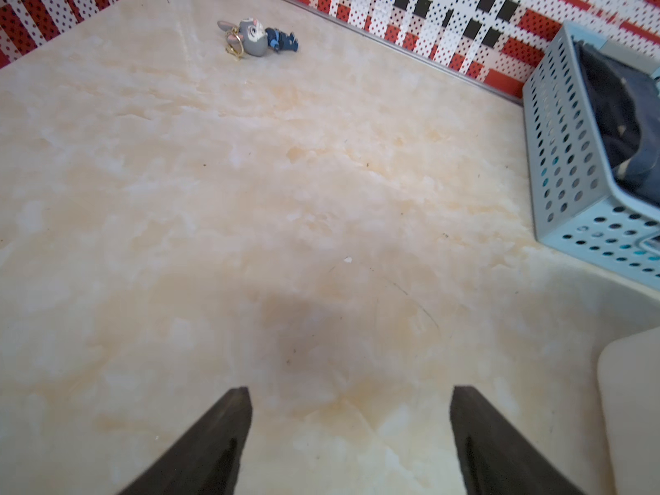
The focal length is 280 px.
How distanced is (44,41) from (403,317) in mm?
477

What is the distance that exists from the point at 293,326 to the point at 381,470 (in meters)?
0.10

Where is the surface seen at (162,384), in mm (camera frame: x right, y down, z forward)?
(-98, 76, 172)

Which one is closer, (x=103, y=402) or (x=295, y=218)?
(x=103, y=402)

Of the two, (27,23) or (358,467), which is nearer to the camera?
(358,467)

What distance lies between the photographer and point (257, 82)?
303mm

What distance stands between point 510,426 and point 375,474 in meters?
0.13

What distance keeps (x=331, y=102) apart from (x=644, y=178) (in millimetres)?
286

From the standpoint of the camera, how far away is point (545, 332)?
0.23m

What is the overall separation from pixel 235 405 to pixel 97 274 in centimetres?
16.4

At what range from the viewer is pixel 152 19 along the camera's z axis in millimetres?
318

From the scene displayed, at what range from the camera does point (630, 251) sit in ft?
0.77

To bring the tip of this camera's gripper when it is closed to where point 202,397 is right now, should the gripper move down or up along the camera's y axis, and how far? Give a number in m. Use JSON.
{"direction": "down", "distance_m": 0.034}

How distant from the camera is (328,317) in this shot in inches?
8.05

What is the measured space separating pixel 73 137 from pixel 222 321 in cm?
18.9

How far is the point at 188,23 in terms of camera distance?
0.33 metres

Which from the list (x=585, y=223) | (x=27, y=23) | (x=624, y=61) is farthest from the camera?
(x=624, y=61)

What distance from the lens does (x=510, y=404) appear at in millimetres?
196

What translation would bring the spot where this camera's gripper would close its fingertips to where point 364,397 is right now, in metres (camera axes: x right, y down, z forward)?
(0.016, 0.044, 0.089)

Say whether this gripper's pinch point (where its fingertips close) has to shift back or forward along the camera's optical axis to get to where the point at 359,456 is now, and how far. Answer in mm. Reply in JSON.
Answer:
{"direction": "forward", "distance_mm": 75}

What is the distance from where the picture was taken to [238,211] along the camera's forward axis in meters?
0.23

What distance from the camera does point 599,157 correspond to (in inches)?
8.44

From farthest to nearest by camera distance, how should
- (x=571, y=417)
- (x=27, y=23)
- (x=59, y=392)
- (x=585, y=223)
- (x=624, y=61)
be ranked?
1. (x=624, y=61)
2. (x=27, y=23)
3. (x=585, y=223)
4. (x=571, y=417)
5. (x=59, y=392)

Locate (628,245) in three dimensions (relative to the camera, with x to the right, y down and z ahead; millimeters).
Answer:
(271, -2, 233)

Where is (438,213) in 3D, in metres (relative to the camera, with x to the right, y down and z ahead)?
(0.107, -0.032, 0.265)

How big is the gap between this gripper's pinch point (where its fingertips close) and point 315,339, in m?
0.10

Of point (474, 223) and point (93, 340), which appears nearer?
point (93, 340)
